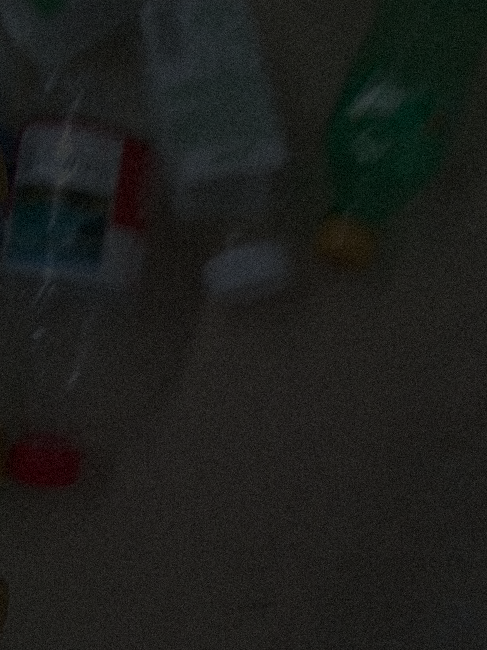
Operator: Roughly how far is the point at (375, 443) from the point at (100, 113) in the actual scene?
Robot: Approximately 8.0 inches.
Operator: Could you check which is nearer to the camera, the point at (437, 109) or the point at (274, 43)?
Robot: The point at (437, 109).
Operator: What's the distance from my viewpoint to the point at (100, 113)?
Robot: Approximately 10.0 inches.
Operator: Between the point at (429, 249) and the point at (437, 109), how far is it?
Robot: Approximately 3.0 inches.
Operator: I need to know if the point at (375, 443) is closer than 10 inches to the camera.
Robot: No.
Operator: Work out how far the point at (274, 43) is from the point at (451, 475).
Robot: Approximately 10.0 inches.
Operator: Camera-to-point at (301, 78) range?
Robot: Approximately 14.2 inches.
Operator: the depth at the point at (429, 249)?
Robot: Approximately 13.8 inches.
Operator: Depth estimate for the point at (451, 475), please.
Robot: Approximately 12.7 inches.
